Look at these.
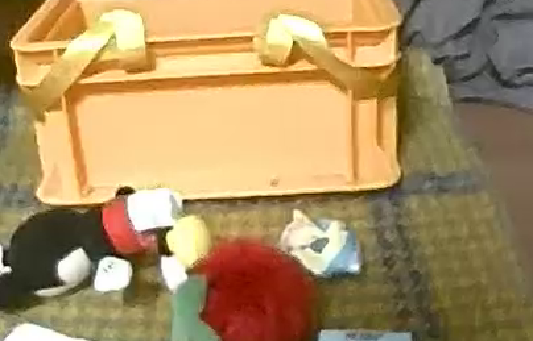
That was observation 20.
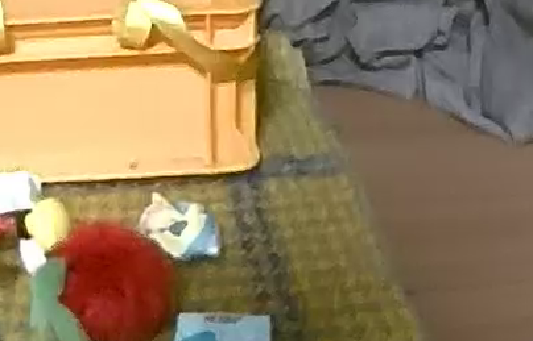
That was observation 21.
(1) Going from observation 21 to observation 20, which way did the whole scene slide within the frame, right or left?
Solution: right
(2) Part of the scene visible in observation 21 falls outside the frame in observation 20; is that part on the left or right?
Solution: right
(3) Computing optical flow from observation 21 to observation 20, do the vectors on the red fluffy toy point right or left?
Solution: right
